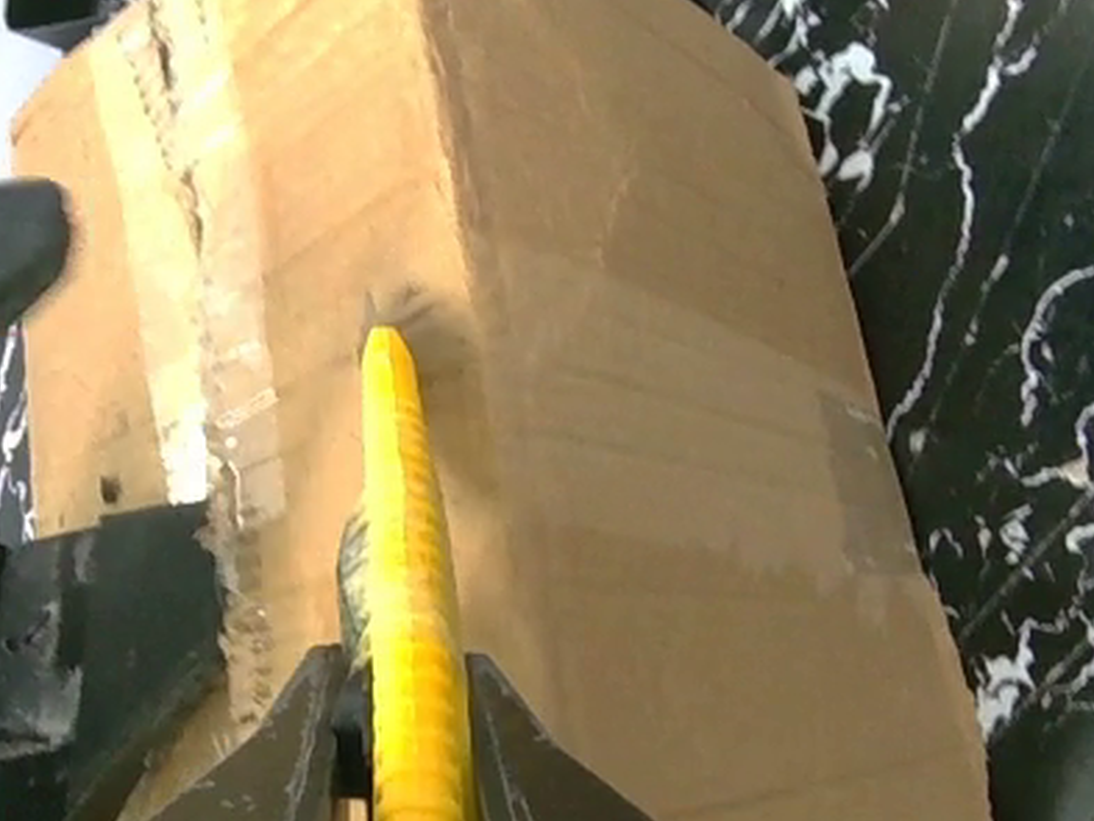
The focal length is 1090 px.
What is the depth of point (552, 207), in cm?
19.5
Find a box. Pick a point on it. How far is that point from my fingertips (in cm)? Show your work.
Where the fingertips would meet: pixel (404, 669), depth ≈ 14.9 cm
Box: pixel (396, 76), depth ≈ 18.5 cm
Ahead = object depth - fingertip depth = 18.5 - 14.9 = 3.6 cm
Right of the fingertips ≈ -0.2 cm
Down from the fingertips ≈ -9.6 cm
Total distance = √(ahead² + right² + down²) = √(3.6² + (-0.2)² + (-9.6)²) = 10.3 cm
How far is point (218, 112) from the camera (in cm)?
22.2
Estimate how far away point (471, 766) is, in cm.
10.3
